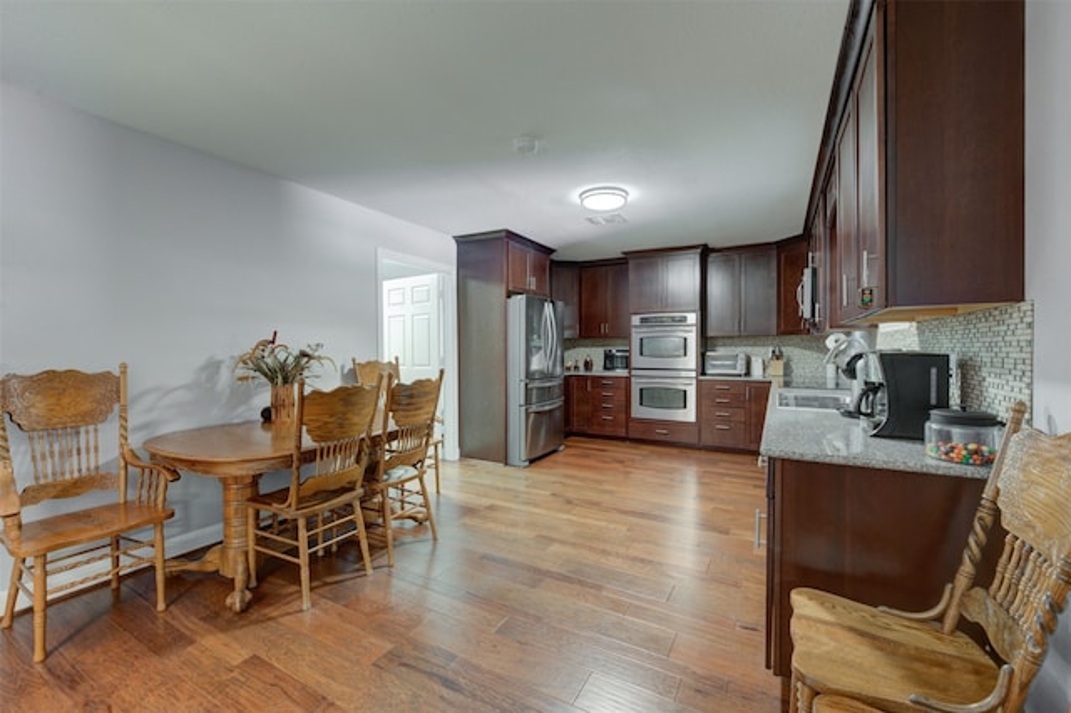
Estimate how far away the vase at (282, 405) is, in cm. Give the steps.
Opposite edges: (284, 384), (284, 423)
Actual span ≈ 23.1 cm
Apparent span = 423 - 384 = 39 px
Focal length ≈ 460 px
Distance from the camera = focal length · actual span / apparent span = 460 · 23.1 / 39 = 272.5 cm
